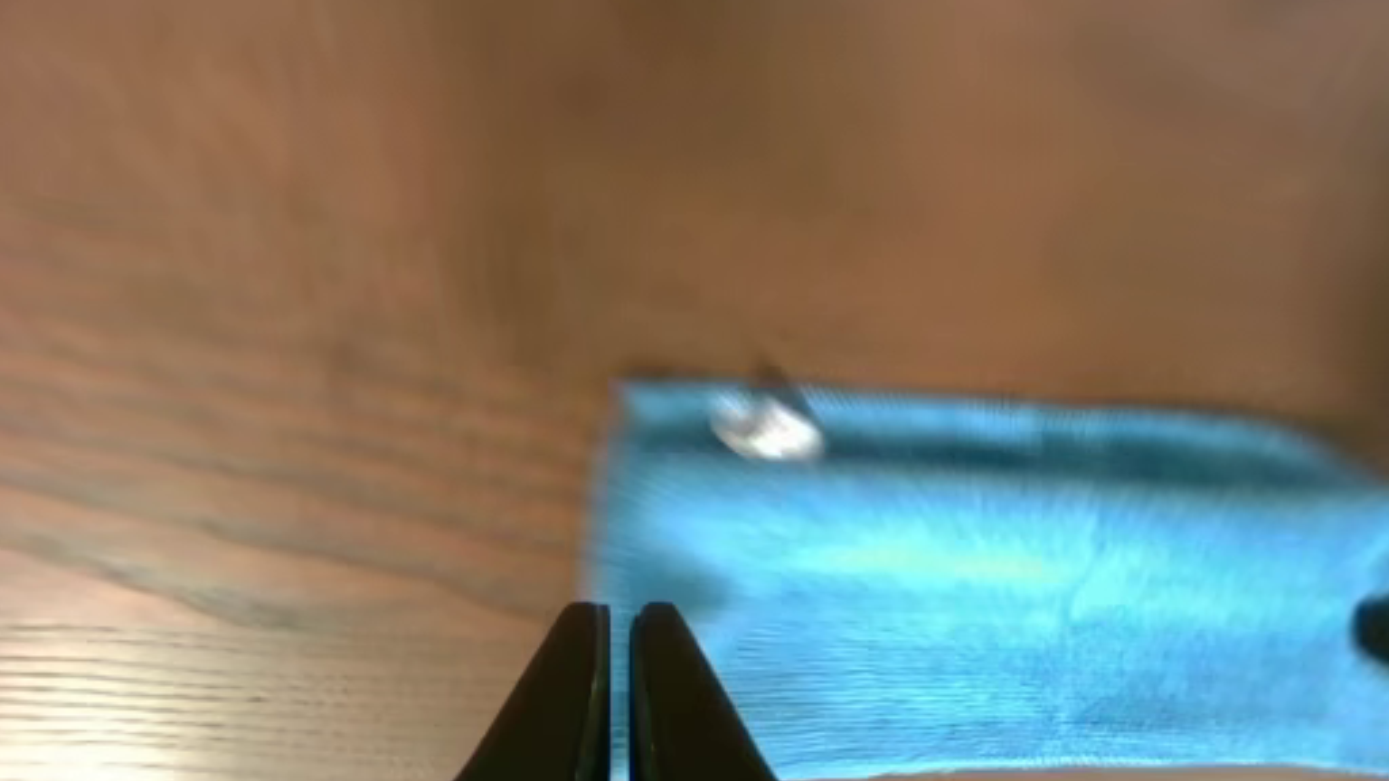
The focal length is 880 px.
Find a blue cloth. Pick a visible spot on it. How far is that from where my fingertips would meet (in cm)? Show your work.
Where the fingertips would meet: at (607, 646), depth ~ 9.5 cm
Blue cloth: at (1037, 587), depth ~ 29.9 cm
Forward = object depth - fingertip depth = 29.9 - 9.5 = 20.4 cm
Right of the fingertips ~ 14.5 cm
Down from the fingertips ~ 5.2 cm
Straight-line distance = sqrt(forward**2 + right**2 + down**2) = sqrt(20.4**2 + 14.5**2 + 5.2**2) = 25.6 cm
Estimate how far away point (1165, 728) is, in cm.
31.4
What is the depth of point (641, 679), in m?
0.074
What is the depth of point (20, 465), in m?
0.214
